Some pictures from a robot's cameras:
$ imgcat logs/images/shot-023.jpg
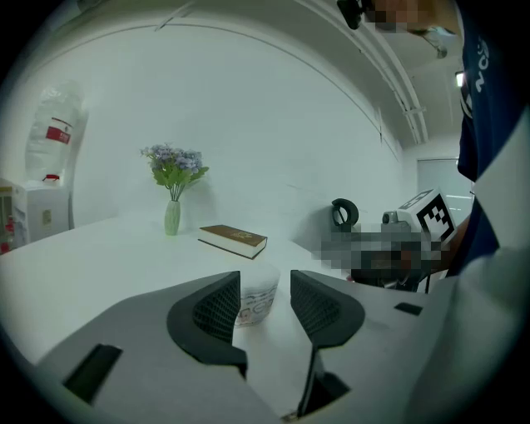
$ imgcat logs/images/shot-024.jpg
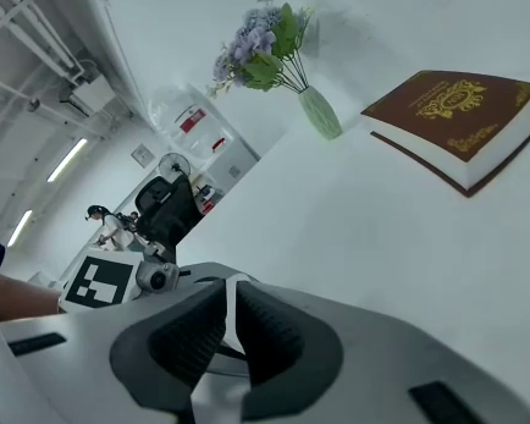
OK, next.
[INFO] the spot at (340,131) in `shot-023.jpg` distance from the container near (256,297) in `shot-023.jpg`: 123.3 cm
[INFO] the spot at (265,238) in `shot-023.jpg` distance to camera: 50.2 cm
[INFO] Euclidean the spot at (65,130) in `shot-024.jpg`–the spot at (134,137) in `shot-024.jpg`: 212.5 cm
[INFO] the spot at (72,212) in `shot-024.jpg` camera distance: 335.0 cm
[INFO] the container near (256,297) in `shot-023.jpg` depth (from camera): 14.5 cm
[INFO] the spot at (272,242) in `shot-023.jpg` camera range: 64.4 cm
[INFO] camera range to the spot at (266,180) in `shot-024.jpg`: 51.4 cm
